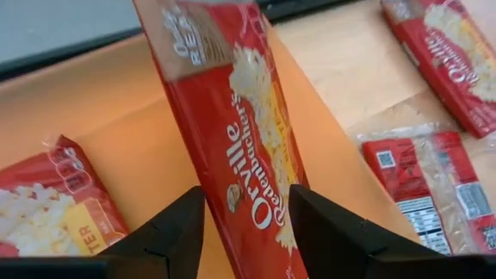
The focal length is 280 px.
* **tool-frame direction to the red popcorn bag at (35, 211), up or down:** down
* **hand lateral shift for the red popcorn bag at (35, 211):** left by 113mm
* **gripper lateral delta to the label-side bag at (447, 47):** right by 215mm
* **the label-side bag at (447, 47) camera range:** 277mm
